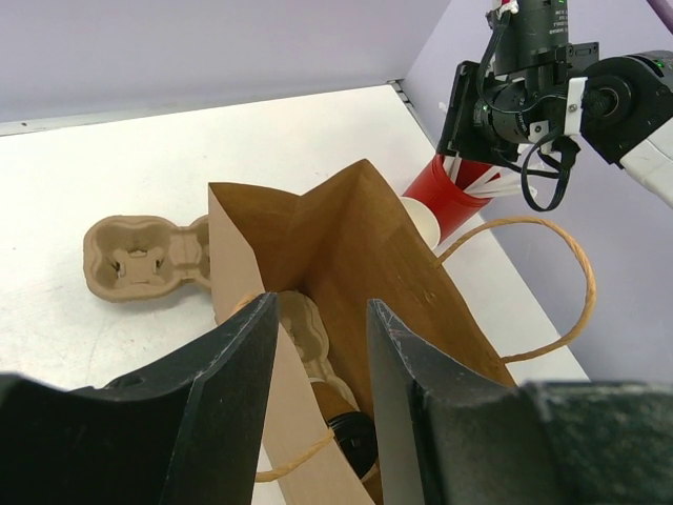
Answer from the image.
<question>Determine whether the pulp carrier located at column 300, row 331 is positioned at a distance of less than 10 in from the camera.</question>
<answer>No</answer>
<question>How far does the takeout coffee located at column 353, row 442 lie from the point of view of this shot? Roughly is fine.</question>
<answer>40 cm</answer>
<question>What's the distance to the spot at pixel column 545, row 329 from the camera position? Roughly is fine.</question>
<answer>71 cm</answer>
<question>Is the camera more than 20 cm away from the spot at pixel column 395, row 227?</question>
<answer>Yes</answer>
